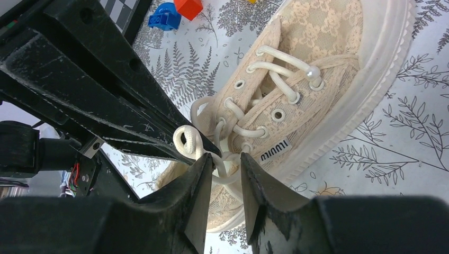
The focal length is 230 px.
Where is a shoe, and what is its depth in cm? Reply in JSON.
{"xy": [311, 80], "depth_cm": 14.3}
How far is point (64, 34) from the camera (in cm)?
11.1
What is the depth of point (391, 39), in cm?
13.6
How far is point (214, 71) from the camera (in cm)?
27.3
